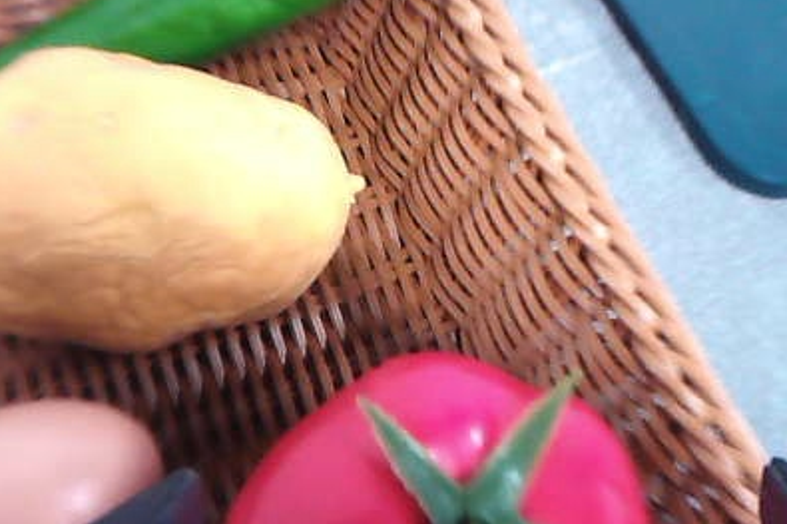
Input: If this photo were flipped left-to-right, on which side would the pale egg-shaped fruit near (104, 200) appear, right or left?
[A] left
[B] right
Output: [B] right
Input: If the arm carries something sideways from the pale egg-shaped fruit near (104, 200) to the tomato near (325, 519), which direction does it move across the picture, left or right?
[A] left
[B] right
Output: [B] right
Input: Which is safer from a crop that removes the bottom part of the photo, the tomato near (325, 519) or the pale egg-shaped fruit near (104, 200)?
[A] the pale egg-shaped fruit
[B] the tomato
Output: [A] the pale egg-shaped fruit
